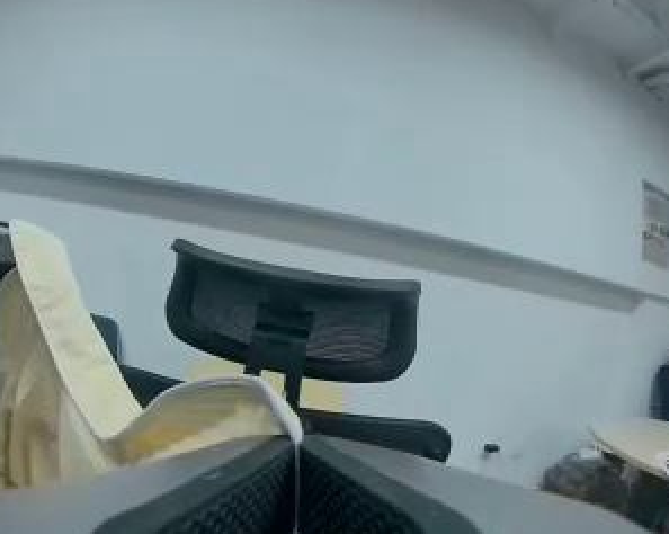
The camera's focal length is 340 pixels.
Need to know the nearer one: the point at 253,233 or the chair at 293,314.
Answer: chair at 293,314
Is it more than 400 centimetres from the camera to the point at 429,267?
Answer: No
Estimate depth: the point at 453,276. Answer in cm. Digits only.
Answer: 175
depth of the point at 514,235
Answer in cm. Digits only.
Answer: 169
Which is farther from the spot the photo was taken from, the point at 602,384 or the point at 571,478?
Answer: point at 602,384
